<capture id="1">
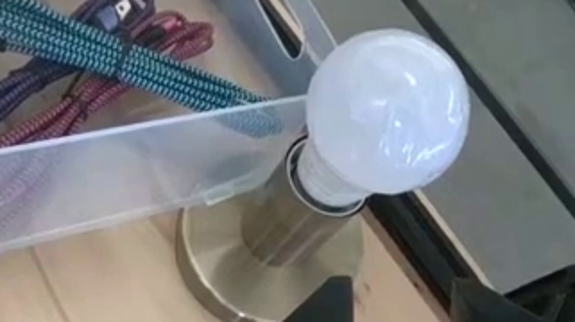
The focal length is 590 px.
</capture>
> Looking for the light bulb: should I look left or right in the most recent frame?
right
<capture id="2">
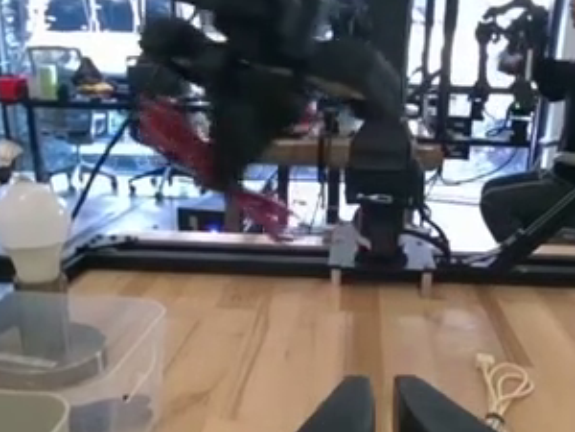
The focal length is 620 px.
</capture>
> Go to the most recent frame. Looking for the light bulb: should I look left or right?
left
